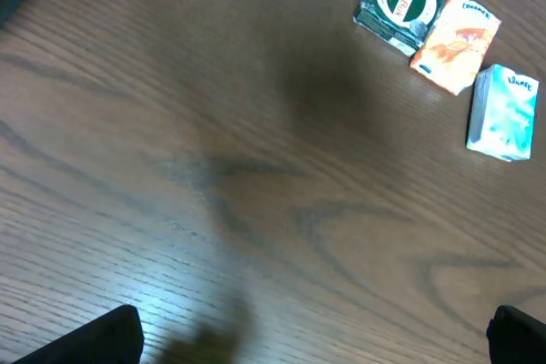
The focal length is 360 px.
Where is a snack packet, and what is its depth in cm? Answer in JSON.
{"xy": [396, 18], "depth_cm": 29.0}
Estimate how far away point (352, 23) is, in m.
0.306
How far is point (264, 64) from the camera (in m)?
0.285
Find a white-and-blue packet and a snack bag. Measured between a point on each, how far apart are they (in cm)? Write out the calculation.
White-and-blue packet: at (501, 132), depth ≈ 30.7 cm
Snack bag: at (446, 61), depth ≈ 30.1 cm
Difference across the image ≈ 7.6 cm
Depth difference = 30.7 - 30.1 = 0.6 cm
Distance = √(difference across the image² + depth difference²) = √(7.6² + 0.6²) = 7.6 cm
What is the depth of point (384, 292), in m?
0.299
